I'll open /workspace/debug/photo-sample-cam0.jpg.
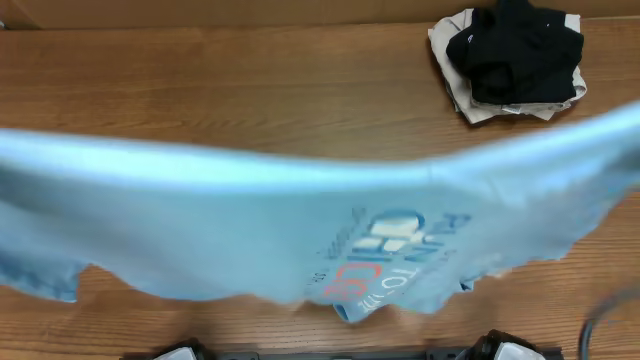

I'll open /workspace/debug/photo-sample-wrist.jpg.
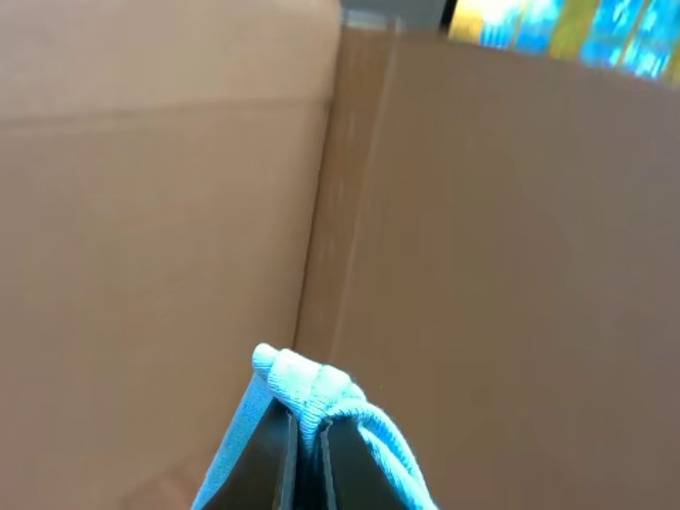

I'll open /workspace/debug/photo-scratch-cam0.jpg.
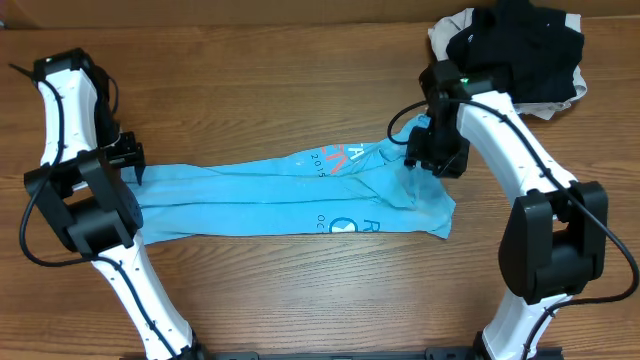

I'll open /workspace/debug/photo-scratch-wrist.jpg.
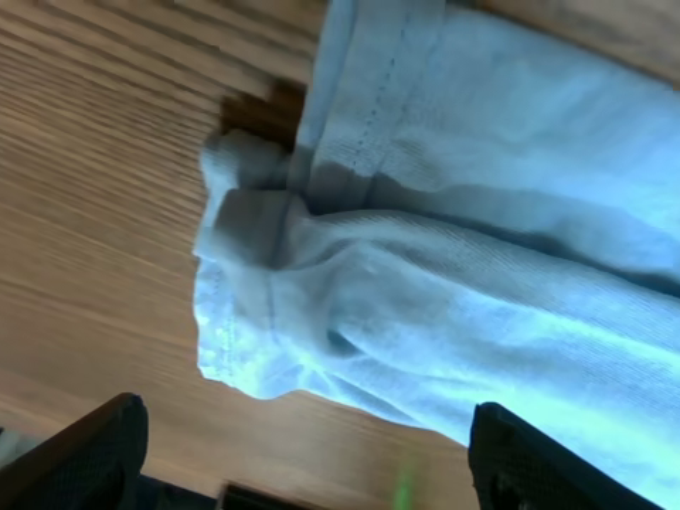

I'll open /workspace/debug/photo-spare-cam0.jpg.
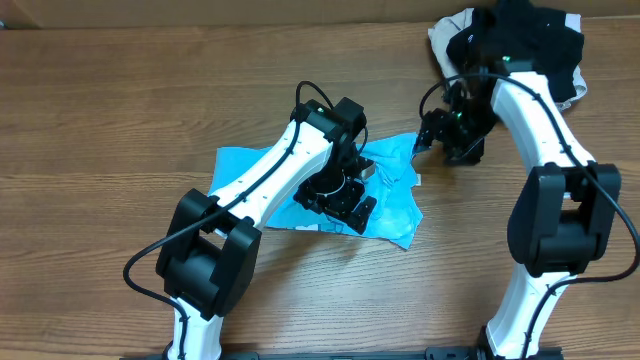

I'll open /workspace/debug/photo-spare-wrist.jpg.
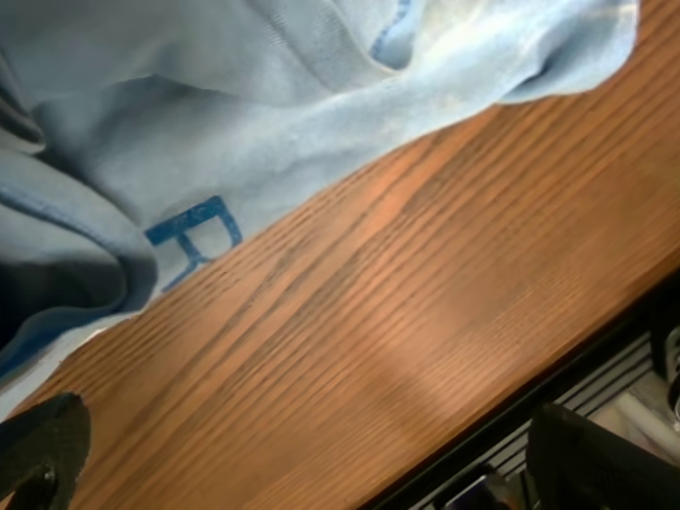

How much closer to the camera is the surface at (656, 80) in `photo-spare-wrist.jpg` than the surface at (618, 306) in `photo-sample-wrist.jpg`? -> 33.6 centimetres
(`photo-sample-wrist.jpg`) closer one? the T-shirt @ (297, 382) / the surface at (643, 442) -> the T-shirt @ (297, 382)
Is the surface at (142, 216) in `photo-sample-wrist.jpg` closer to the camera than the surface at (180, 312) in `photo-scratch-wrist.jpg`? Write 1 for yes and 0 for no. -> 0
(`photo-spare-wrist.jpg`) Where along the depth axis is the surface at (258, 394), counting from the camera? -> about 20.6 centimetres
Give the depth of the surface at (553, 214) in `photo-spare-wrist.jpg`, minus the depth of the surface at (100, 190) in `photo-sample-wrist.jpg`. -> -25.2 centimetres
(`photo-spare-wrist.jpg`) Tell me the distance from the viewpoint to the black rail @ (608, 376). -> about 31.2 centimetres
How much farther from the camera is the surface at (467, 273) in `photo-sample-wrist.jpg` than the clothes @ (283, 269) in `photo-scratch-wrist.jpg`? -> 51.9 centimetres
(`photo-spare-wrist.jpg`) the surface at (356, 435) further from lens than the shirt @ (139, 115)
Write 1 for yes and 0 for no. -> 1
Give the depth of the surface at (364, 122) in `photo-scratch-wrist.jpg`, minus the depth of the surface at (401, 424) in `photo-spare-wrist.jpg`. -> -16.2 centimetres
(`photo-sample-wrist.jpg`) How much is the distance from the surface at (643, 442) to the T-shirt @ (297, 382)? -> about 63.4 centimetres
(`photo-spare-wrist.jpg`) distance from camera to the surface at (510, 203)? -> about 20.7 centimetres
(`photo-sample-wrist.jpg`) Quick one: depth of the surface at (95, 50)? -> about 41.4 centimetres
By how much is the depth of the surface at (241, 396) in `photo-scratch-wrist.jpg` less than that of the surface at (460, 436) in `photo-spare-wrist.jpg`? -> 6.3 centimetres
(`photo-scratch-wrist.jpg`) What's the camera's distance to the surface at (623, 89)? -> about 9.9 centimetres
